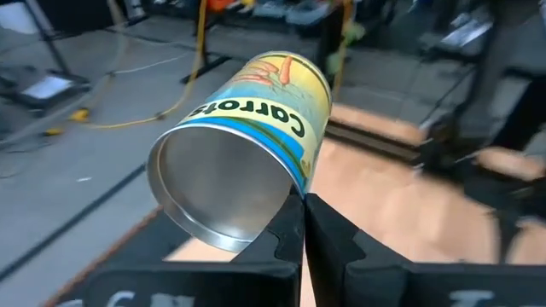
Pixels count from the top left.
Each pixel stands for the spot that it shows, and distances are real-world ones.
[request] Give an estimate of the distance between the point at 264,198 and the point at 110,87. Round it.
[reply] 319 centimeters
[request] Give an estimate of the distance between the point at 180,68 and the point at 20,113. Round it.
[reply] 148 centimeters
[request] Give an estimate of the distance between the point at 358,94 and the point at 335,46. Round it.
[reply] 50 centimeters
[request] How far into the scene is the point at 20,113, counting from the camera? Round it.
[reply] 244 centimeters
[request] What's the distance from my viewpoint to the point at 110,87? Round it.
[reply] 277 centimeters
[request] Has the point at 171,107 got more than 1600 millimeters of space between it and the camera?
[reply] yes
